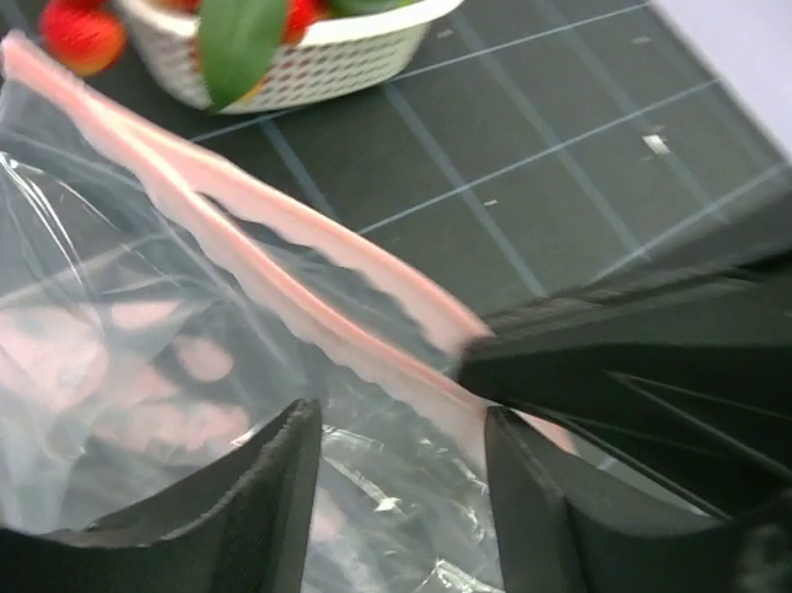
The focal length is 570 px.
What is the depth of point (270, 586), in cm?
9.5
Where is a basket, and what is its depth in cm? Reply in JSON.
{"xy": [350, 54], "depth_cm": 36.3}
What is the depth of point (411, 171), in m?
0.41
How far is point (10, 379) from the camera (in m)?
0.29
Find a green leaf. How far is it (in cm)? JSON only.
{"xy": [241, 32], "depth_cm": 27.0}
